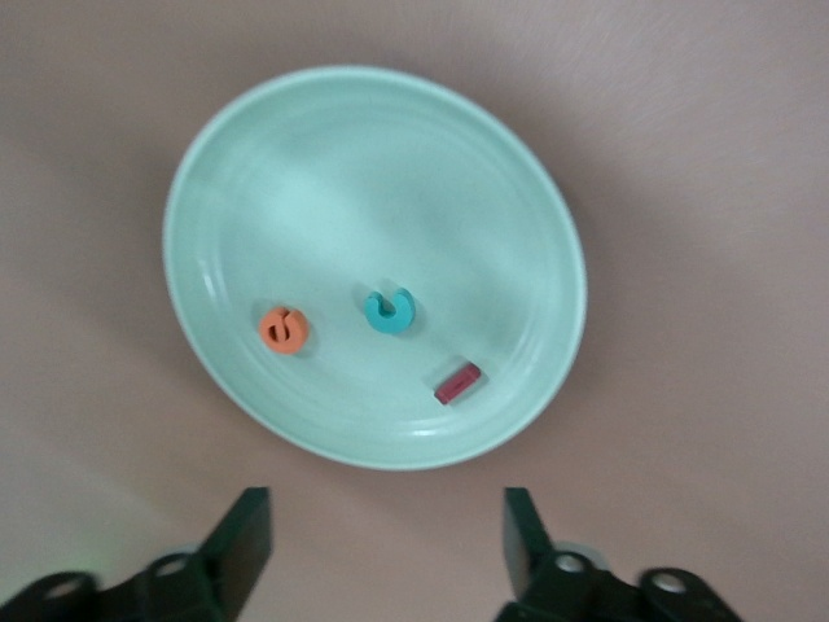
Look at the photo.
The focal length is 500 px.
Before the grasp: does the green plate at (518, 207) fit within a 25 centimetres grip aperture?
Yes

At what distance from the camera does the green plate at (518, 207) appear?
8.5 inches, roughly.

